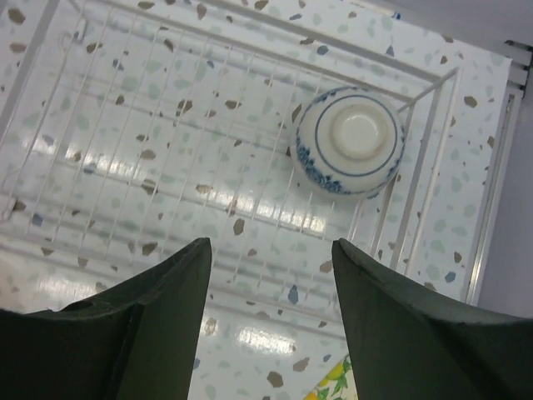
1. If the blue-patterned bowl located at (349,141) were pushed sideways toward the image's nearest edge, would it go left or right?
right
2. Which side of the image is free of the dish rack located at (166,149), left or right?
right
